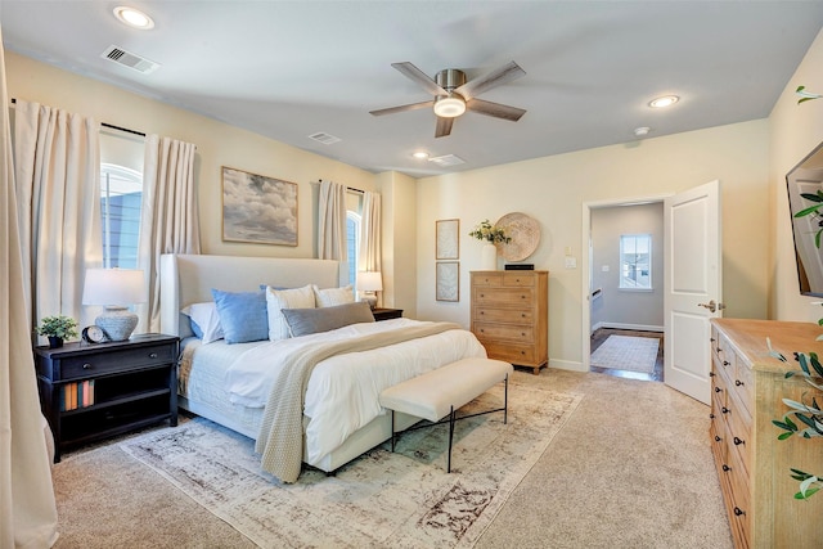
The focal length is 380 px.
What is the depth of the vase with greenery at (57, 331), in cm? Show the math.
Opposite edges: (37, 332), (78, 332)
Actual size: about 27.9 cm
Apparent size = 78 - 37 = 41 px
Distance = focal length * actual size / apparent size = 380 * 27.9 / 41 = 258.6 cm
